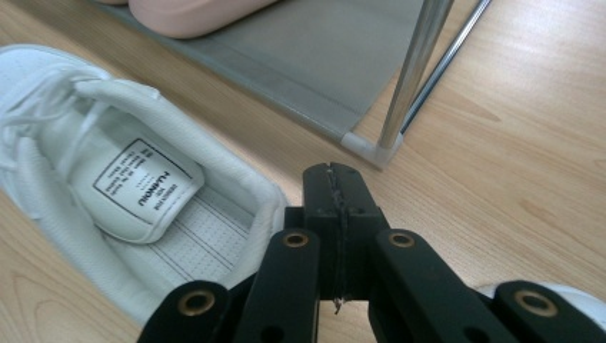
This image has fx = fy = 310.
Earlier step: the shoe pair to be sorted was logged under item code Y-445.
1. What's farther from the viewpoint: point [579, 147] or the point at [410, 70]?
point [579, 147]
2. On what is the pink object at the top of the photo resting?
The pink object is resting on a grey shelf.
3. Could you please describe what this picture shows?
The picture shows a black gripper above a wood-grain surface, with a white lace-up shoe on the left and part of a rack holding a pink item at the top.
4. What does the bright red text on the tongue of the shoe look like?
The text is black, not red.
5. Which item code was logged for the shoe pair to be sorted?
The shoe pair was logged under item code Y-445.
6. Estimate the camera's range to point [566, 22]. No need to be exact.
around 26 cm
